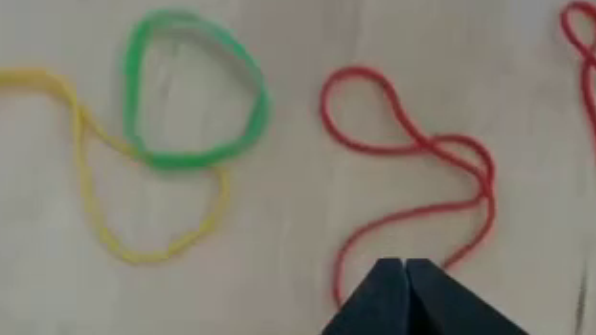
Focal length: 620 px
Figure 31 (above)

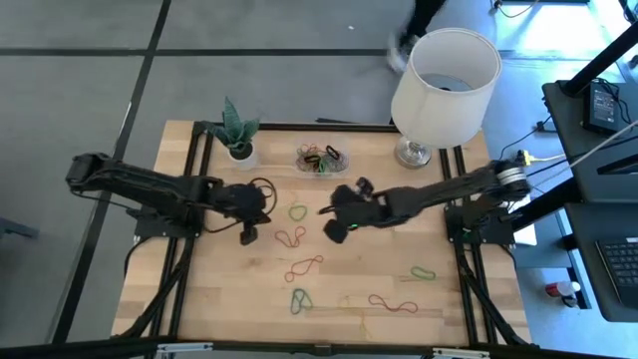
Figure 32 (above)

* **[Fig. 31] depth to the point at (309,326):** 203 mm.
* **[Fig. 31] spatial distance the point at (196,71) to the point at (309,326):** 101 mm.
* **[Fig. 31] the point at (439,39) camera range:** 251 mm.
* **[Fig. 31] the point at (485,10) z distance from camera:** 259 mm.
